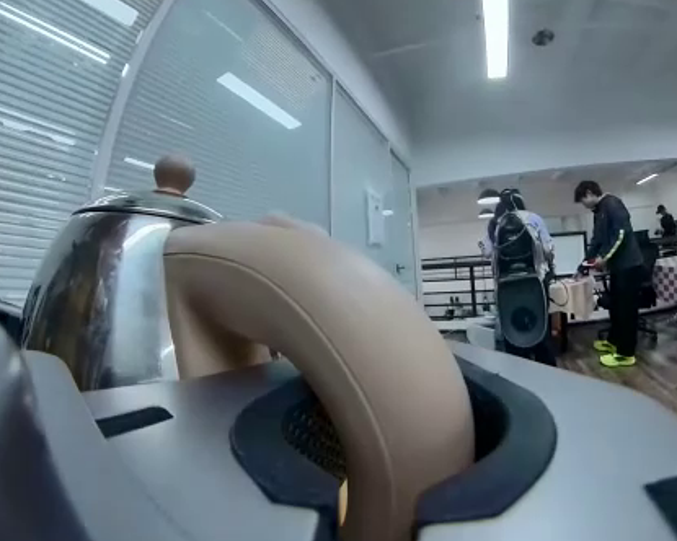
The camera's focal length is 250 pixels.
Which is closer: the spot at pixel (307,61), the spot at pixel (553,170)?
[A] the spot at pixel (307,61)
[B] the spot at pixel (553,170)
A
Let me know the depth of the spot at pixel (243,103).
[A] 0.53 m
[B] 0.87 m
B
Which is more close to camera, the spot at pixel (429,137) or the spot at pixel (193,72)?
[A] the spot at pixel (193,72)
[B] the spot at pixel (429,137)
A
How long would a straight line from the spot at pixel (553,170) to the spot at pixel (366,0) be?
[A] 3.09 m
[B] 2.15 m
A
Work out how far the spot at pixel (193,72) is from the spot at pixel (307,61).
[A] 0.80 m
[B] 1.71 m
A
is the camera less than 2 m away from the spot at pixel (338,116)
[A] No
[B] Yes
B
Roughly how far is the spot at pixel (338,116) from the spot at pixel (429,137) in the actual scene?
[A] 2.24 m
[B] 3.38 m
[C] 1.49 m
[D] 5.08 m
A
